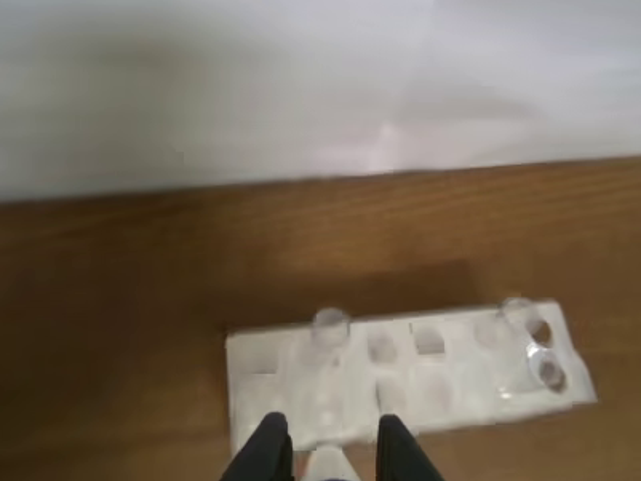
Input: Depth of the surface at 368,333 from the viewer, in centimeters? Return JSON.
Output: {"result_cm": 25.3}
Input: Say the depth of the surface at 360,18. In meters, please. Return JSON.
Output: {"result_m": 0.260}
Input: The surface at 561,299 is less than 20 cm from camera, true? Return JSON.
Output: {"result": false}
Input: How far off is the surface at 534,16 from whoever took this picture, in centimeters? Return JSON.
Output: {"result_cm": 27.5}
